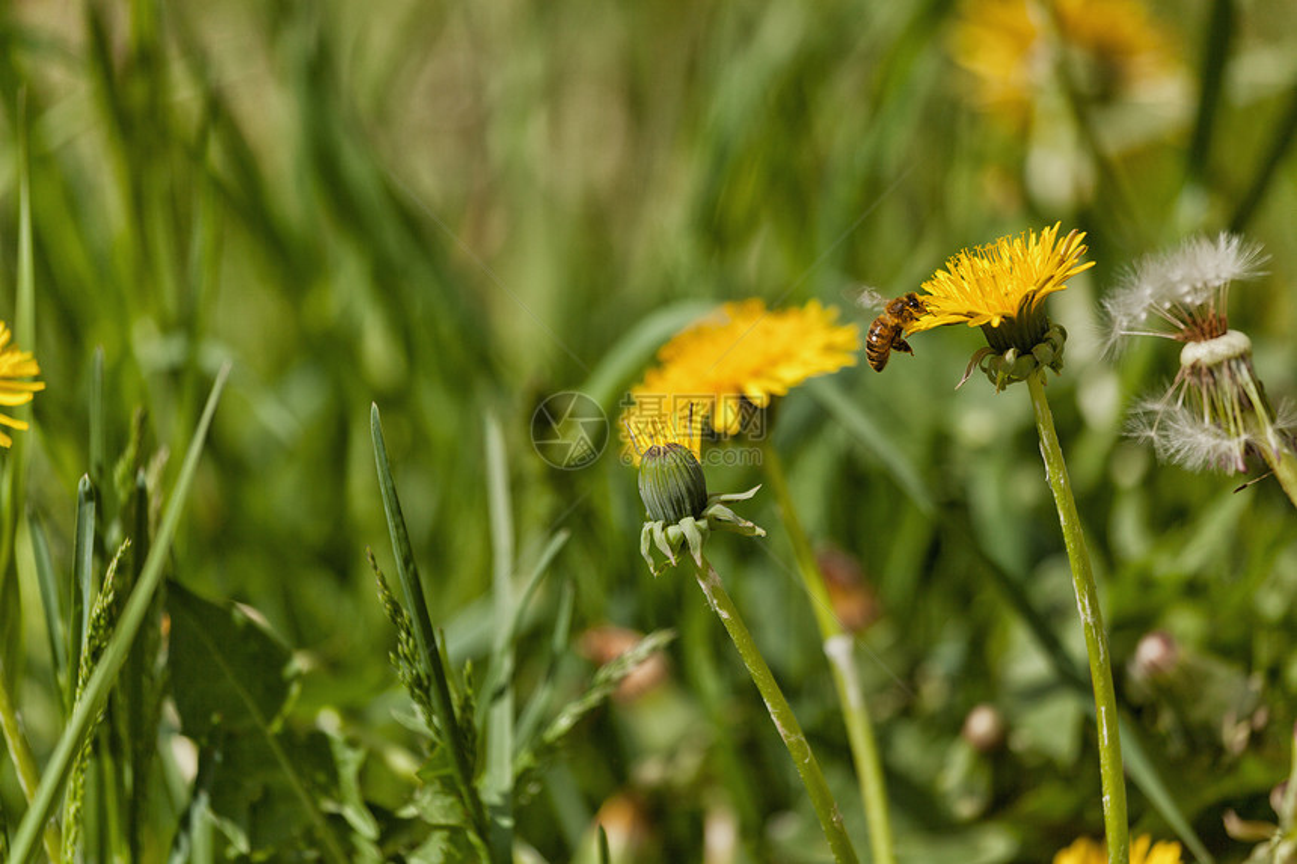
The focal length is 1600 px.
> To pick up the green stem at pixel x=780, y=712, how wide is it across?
0.4 centimetres.
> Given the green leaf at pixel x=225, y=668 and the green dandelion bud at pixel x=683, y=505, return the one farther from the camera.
The green leaf.
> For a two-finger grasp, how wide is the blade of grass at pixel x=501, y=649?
0.4 centimetres.
